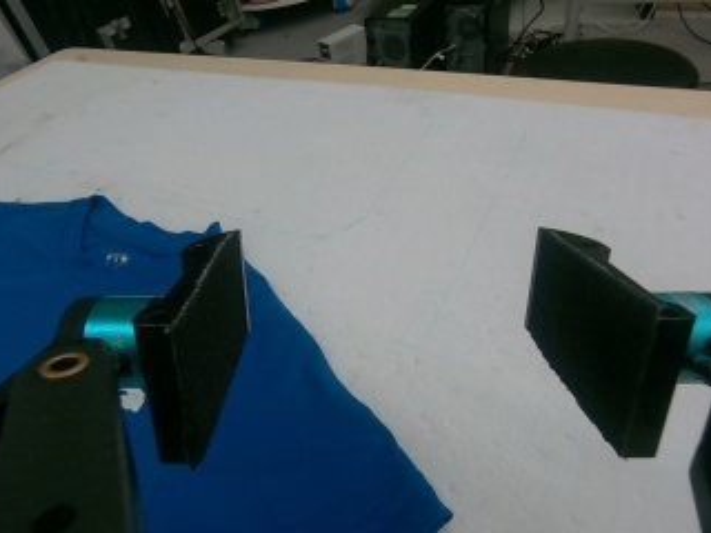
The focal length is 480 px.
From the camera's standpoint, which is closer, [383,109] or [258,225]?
[258,225]

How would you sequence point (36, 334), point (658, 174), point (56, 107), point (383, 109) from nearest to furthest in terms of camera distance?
point (36, 334)
point (658, 174)
point (383, 109)
point (56, 107)

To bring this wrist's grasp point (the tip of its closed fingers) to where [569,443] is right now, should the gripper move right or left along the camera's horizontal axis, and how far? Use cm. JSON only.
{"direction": "right", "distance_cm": 7.9}

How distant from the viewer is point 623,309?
78 mm

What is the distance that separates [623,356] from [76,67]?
2.464 feet

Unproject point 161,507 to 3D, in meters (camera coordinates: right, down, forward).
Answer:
(-0.079, 0.097, 0.192)

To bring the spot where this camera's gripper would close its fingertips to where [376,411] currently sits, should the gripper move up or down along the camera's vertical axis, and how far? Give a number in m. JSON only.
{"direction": "down", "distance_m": 0.058}

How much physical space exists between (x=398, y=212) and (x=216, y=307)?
0.230 meters

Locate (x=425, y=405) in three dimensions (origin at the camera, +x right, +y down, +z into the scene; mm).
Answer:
(30, 61, 213)

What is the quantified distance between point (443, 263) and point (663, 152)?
16.9 cm

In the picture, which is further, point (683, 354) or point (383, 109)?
point (383, 109)

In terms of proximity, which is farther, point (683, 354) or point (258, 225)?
point (258, 225)

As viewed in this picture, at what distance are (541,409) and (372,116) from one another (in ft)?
0.919

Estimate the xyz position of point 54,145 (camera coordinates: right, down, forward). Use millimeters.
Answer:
(-297, -120, 463)

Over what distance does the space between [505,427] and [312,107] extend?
329 millimetres

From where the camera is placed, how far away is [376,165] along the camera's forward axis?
35.1cm

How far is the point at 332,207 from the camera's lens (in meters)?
0.323

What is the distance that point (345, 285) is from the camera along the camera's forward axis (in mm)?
271

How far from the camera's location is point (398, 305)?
10.03 inches

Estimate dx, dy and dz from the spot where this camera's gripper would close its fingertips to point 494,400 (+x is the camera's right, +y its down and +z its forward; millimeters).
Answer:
(54, 51, 97)

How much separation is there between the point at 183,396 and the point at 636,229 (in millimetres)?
269

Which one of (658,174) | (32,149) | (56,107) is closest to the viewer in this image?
(658,174)

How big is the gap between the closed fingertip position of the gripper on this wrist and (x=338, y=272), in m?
0.167

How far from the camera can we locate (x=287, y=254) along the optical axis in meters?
0.296

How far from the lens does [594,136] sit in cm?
33.6

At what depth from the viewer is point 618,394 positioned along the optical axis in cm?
7.9

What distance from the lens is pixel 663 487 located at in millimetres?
177
